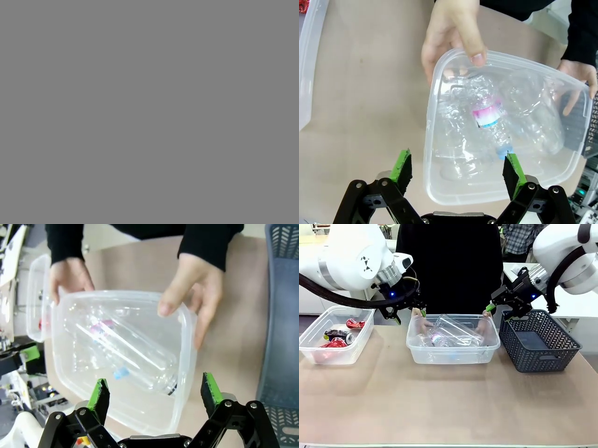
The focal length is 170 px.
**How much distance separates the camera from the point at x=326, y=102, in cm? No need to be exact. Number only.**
28

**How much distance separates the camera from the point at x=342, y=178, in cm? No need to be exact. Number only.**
31

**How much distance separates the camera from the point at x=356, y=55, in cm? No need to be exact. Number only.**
28

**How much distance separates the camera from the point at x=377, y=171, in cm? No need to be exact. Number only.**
33

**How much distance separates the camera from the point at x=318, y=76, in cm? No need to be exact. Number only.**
26

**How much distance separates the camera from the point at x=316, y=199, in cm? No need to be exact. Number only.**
29

